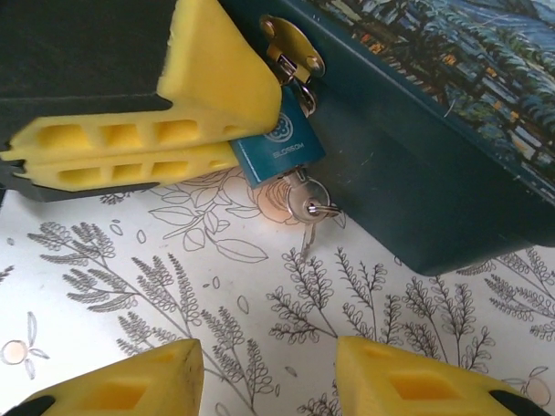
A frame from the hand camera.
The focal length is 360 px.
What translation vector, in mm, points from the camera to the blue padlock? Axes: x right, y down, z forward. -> 6, -18, 101
